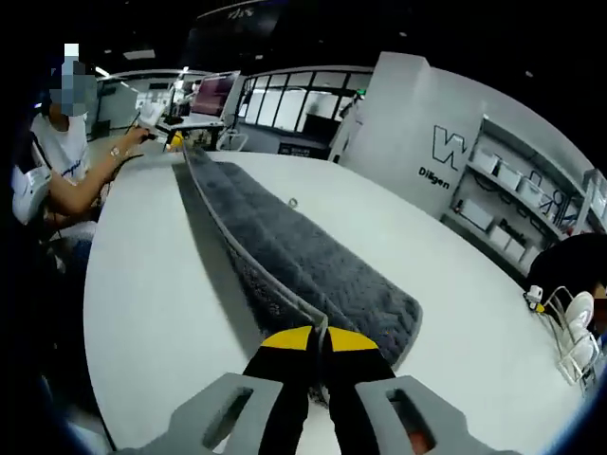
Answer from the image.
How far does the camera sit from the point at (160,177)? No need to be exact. 41 cm
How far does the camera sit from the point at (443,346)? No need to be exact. 22 cm
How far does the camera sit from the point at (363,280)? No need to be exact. 29 cm
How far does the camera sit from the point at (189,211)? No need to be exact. 33 cm
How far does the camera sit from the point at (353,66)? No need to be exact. 284 cm
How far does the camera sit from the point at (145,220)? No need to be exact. 26 cm
